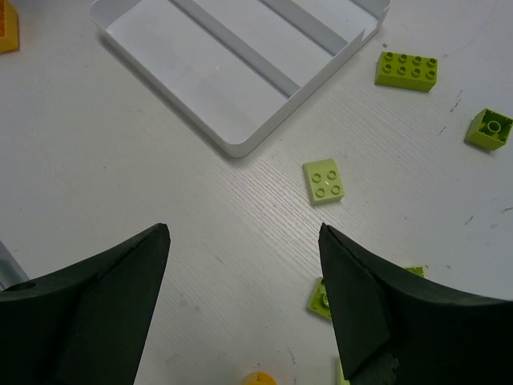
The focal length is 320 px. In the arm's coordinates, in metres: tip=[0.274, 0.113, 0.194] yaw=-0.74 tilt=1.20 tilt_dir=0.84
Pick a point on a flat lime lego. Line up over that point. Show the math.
Flat lime lego: at (325, 181)
Where the gripper would land: (255, 266)
Gap right in the picture ≈ 0.072 m
Gap up in the picture ≈ 0.083 m
Picture right, in the arm's axes = (cos(yaw), sin(yaw)) = (cos(-0.74), sin(-0.74)) = (0.738, -0.674)
Picture up, in the arm's axes = (-sin(yaw), cos(yaw)) = (0.674, 0.738)
Move = gap right * picture right + gap up * picture up = 0.072 * (0.738, -0.674) + 0.083 * (0.674, 0.738) = (0.109, 0.013) m
Target = tip + move = (0.274, 0.113) + (0.109, 0.013) = (0.383, 0.126) m
Length of the move = sqrt(0.109^2 + 0.013^2) = 0.110 m
Lined up already (within 0.02 m)? 0.110 >= 0.02, so no
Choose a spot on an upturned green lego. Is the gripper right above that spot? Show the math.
Upturned green lego: at (490, 128)
Where the gripper would land: (255, 266)
Gap right in the picture ≈ 0.248 m
Gap up in the picture ≈ 0.140 m
Picture right, in the arm's axes = (cos(yaw), sin(yaw)) = (cos(-0.74), sin(-0.74)) = (0.738, -0.674)
Picture up, in the arm's axes = (-sin(yaw), cos(yaw)) = (0.674, 0.738)
Move = gap right * picture right + gap up * picture up = 0.248 * (0.738, -0.674) + 0.140 * (0.674, 0.738) = (0.277, -0.064) m
Target = tip + move = (0.274, 0.113) + (0.277, -0.064) = (0.551, 0.049) m
Length of the move = sqrt(0.277^2 + (-0.064)^2) = 0.284 m
Lined up (within 0.02 m)? 0.284 >= 0.02, so no
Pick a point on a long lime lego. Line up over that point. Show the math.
Long lime lego: at (406, 70)
Where the gripper would land: (255, 266)
Gap right in the picture ≈ 0.170 m
Gap up in the picture ≈ 0.213 m
Picture right, in the arm's axes = (cos(yaw), sin(yaw)) = (cos(-0.74), sin(-0.74)) = (0.738, -0.674)
Picture up, in the arm's axes = (-sin(yaw), cos(yaw)) = (0.674, 0.738)
Move = gap right * picture right + gap up * picture up = 0.170 * (0.738, -0.674) + 0.213 * (0.674, 0.738) = (0.269, 0.043) m
Target = tip + move = (0.274, 0.113) + (0.269, 0.043) = (0.543, 0.156) m
Length of the move = sqrt(0.269^2 + 0.043^2) = 0.272 m
Lined up already (within 0.02 m)? 0.272 >= 0.02, so no
